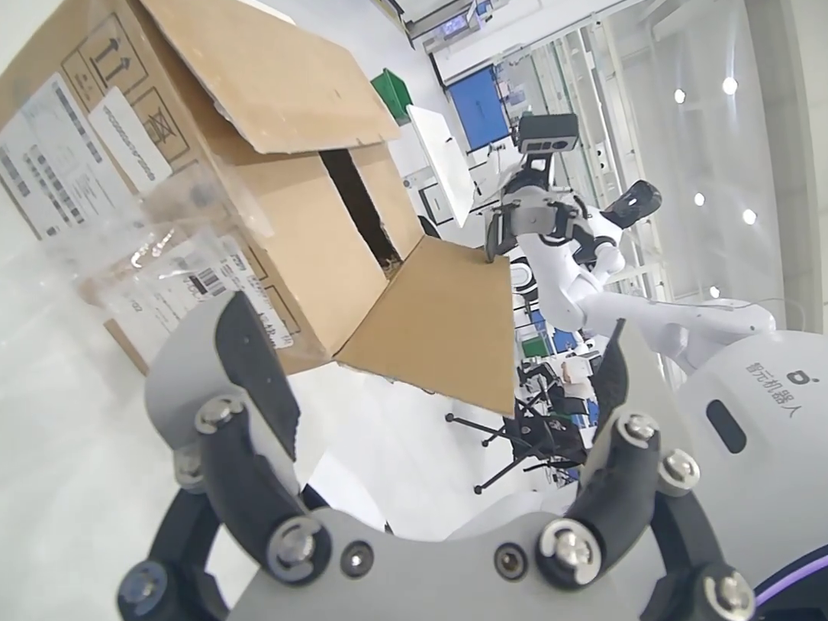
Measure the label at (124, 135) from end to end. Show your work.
Physical span ≈ 5.0 cm
Edge pixels: (101, 100), (156, 185)
Apparent span = √((156 − 101)² + (185 − 100)²) = 101 px
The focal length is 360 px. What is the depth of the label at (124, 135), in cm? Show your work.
Depth = focal length × physical span / apparent span = 360 × 5.0 / 101 = 17.8 cm
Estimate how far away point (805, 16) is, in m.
3.108
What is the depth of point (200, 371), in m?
0.085
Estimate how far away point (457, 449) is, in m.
2.519
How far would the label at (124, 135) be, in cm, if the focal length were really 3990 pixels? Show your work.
Depth = focal length × physical span / apparent span = 3990 × 5.0 / 101 = 197.5 cm
